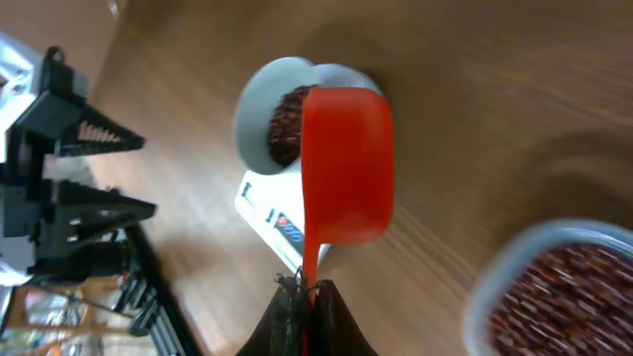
Which sits in front relative to the camera, the red scoop at (345, 162) or pixel (445, 249)?
A) the red scoop at (345, 162)
B) pixel (445, 249)
A
How far does pixel (134, 93) lie from the point of view of this shot?
A) 15.9 inches
B) 29.3 inches
B
How far off is pixel (450, 136) from the red scoop at (345, 162)?
A) 4.6 inches
B) 9.5 inches
C) 6.6 inches
D) 3.2 inches
B
Between pixel (516, 63) and pixel (356, 77), which is at greater depth?
A) pixel (356, 77)
B) pixel (516, 63)
A
